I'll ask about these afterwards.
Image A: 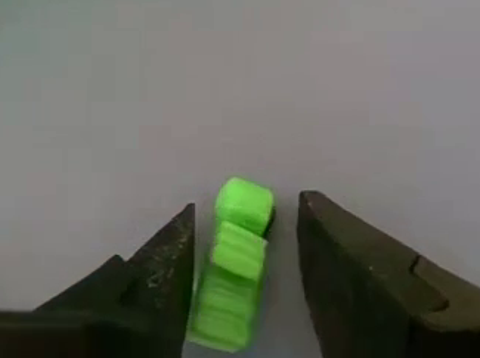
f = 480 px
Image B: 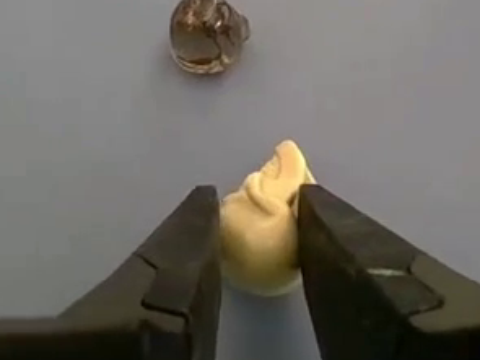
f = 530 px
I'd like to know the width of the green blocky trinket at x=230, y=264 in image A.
0.011 m
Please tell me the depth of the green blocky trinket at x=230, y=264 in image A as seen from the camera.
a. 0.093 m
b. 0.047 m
a. 0.093 m
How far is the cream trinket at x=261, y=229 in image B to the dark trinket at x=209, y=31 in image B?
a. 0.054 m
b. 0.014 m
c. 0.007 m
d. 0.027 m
a. 0.054 m
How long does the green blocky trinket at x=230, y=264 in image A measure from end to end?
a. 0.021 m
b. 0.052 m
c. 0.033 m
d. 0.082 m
c. 0.033 m
